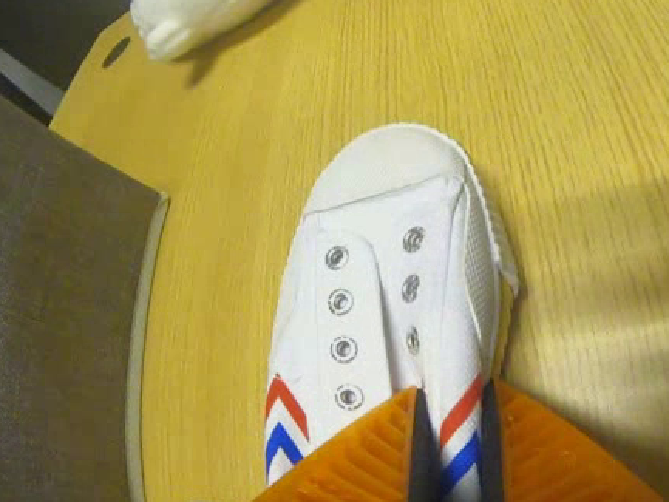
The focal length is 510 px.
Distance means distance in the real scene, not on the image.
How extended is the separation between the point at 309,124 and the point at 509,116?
0.395ft

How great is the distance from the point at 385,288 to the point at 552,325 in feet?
0.203

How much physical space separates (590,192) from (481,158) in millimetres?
53

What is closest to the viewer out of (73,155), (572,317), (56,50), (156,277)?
(572,317)

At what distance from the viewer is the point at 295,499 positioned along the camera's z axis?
0.098 metres

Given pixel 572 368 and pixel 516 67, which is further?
pixel 516 67

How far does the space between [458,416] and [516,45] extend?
0.663 feet

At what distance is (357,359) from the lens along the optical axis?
6.22 inches

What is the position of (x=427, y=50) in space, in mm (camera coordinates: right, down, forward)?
(47, -127, 256)

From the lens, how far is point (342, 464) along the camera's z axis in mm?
111

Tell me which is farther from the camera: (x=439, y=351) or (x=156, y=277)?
(x=156, y=277)

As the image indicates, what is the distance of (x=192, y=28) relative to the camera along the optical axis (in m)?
0.371

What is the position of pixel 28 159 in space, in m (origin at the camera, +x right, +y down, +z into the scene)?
(-0.180, -0.051, 0.249)

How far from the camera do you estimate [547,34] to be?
21.3 centimetres

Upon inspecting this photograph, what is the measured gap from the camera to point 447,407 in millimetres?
130

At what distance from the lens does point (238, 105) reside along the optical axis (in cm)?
33.9

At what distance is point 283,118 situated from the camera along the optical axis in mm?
302

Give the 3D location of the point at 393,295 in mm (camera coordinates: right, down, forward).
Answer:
(18, 17, 161)

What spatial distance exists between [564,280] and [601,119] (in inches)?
3.19

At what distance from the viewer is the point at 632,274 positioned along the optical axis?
155 millimetres

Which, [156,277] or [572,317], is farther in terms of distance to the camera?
[156,277]

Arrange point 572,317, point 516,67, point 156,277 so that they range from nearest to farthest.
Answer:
point 572,317, point 516,67, point 156,277

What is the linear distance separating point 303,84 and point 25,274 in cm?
21.3
